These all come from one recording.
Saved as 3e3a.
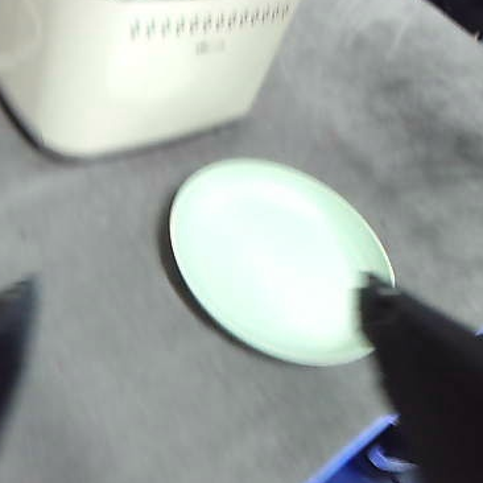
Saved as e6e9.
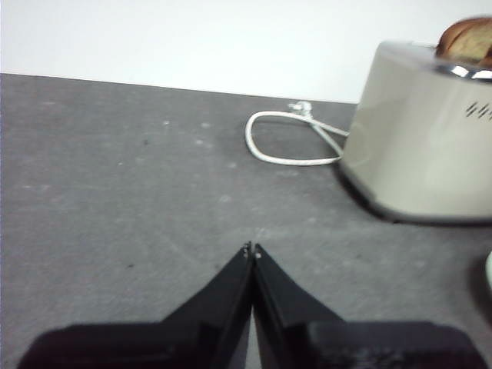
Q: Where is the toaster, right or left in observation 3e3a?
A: left
